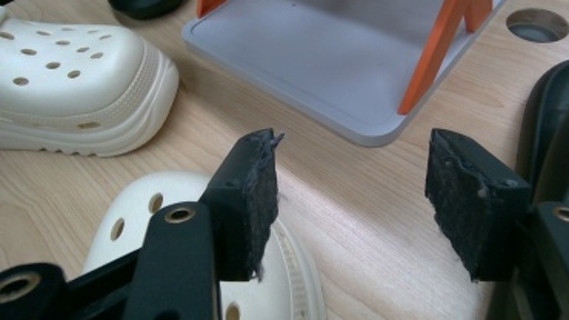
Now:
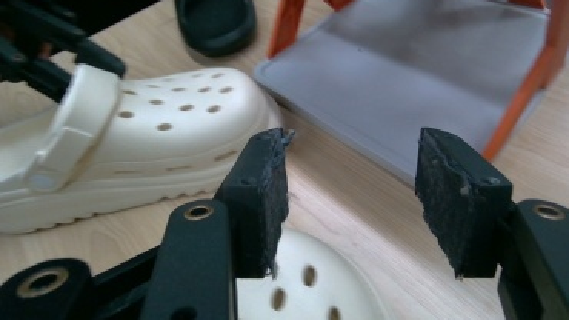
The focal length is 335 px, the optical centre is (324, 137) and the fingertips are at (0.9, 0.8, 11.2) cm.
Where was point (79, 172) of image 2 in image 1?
out of view
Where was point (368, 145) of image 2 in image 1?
[297, 97]
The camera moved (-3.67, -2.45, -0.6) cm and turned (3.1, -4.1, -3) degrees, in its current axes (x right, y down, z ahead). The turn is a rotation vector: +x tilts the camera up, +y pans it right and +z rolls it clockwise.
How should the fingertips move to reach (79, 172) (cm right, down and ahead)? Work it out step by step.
In image 1: out of view, so can't triangulate
Depth ≈ 23.4 cm
Right of the camera ≈ -17.3 cm
Down from the camera ≈ 2.4 cm
From the fingertips = (right, down, depth) - fingertips = (-17.3, 2.4, 23.4) - (0.9, 0.8, 11.2) = (-18.2, 1.6, 12.2) cm
Between the fingers? no
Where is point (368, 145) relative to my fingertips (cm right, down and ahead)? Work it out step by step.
In image 1: (297, 97)
Lens distortion: small
With the camera's turn undone = (297, 97) rotated by (-3.1, 4.1, 3) degrees = (323, 115)
Disparity in x = 323 - 368 = -45 px
Pixels from centre = 323 - 324 = -1 px
Depth = (focal length · move right - pixels from centre · move ahead) / disparity = (335 · (-3.67) - (-1) · (-0.6)) / (-45) = (-1229.45 - 0.6) / (-45) = -1230.05 / (-45) = 27.3 cm
Right of the camera = (x - centre x) · depth / focal length = (368 - 324) · 27.3 / 335 = 3.6 cm
Down from the camera = (y - centre y) · depth / focal length = (145 - 137) · 27.3 / 335 = 0.7 cm
From the fingertips = (right, down, depth) - fingertips = (3.6, 0.7, 27.3) - (0.9, 0.8, 11.2) = (2.7, -0.1, 16.1) cm
Between the fingers? no
